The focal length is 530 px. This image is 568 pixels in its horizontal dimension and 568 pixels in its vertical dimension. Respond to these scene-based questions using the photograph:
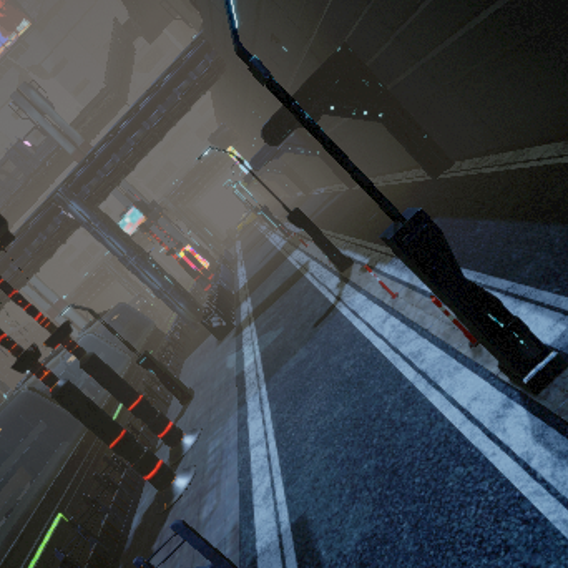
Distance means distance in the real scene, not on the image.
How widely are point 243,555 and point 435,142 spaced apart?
44.8 feet

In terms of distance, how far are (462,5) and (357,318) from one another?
670 centimetres

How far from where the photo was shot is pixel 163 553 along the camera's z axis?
1072cm

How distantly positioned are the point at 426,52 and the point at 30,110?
50.4m

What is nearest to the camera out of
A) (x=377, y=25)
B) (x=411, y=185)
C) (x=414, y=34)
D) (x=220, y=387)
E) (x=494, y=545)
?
(x=494, y=545)

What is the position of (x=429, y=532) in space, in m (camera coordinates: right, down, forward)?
(1.56, 2.70, 5.79)

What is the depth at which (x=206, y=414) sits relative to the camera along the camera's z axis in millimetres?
16471

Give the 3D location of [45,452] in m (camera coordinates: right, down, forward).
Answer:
(-8.57, 6.06, 18.47)

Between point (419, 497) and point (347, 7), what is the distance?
12415 millimetres

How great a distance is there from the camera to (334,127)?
81.2 feet

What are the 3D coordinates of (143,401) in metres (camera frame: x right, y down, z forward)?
(-4.09, 3.41, 15.12)

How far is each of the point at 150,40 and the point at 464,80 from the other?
5304 cm

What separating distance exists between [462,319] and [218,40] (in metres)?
27.2

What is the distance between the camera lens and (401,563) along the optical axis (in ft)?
18.8

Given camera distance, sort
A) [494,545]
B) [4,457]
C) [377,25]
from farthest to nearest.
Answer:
[4,457] > [377,25] > [494,545]

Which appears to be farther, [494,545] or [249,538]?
[249,538]

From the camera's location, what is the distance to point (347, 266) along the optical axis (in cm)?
1671

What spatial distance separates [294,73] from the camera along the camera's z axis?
960 inches

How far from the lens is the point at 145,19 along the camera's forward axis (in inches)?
2127

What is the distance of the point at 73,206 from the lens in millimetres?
32200

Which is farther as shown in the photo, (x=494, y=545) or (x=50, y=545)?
(x=50, y=545)

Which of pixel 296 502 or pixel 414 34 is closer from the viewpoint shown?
pixel 296 502

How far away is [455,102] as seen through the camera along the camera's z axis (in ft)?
46.3
